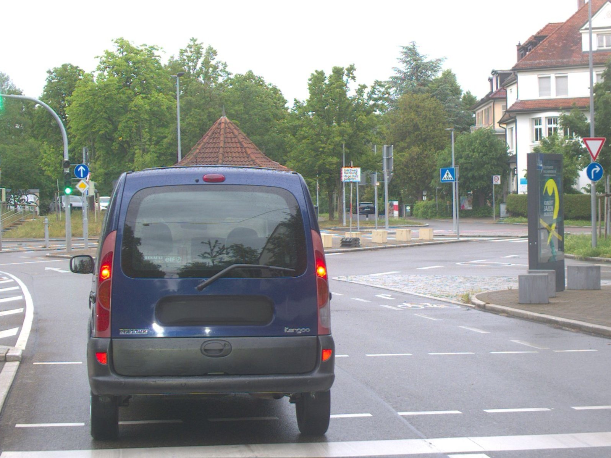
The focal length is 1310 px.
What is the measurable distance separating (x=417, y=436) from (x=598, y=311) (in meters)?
10.5

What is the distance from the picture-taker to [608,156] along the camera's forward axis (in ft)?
133

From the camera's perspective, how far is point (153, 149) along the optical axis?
78.1 metres

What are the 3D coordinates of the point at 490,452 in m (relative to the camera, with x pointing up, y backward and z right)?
(-1.44, -8.50, 1.20)

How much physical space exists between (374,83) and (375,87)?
0.75 feet

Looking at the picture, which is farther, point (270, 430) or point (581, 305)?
point (581, 305)

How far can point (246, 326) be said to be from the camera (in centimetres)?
805

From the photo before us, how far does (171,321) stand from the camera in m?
8.01

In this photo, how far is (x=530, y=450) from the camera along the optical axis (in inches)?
334

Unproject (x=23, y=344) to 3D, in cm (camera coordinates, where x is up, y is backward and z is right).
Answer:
(-136, -1549, -335)

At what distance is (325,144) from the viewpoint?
77.2 meters

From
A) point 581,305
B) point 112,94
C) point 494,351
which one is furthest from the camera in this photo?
point 112,94

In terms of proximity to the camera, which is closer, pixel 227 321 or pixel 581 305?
pixel 227 321

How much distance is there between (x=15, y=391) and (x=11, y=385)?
340mm

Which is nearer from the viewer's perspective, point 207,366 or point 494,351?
point 207,366

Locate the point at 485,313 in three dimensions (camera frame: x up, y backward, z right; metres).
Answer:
(-1.26, -19.68, 2.70)

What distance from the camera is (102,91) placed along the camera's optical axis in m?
79.7

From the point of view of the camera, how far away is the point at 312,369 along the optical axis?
810 centimetres

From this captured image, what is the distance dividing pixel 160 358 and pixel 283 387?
78cm

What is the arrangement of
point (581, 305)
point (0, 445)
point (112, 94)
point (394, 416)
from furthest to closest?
point (112, 94) → point (581, 305) → point (394, 416) → point (0, 445)

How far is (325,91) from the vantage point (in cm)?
7580

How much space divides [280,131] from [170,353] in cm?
7094

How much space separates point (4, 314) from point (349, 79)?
57.0 meters
